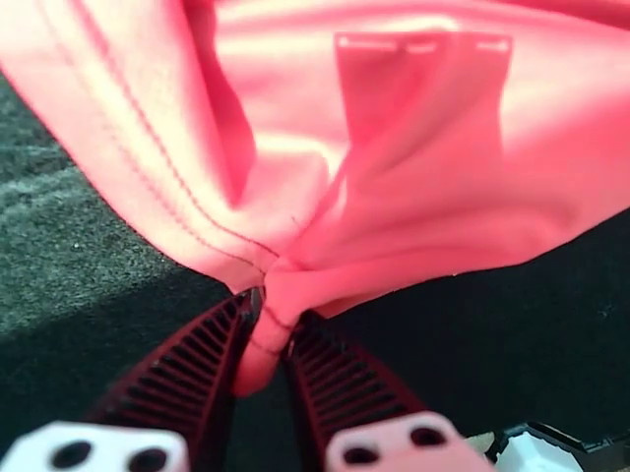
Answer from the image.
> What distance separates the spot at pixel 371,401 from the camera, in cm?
Approx. 8.9 cm
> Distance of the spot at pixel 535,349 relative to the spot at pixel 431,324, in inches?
Approx. 2.1 in
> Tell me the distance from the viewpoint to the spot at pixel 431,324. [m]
Approx. 0.177 m
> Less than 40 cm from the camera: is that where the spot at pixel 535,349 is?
Yes
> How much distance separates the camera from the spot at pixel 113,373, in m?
Approx. 0.165 m
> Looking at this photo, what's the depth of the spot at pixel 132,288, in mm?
Approx. 147 mm
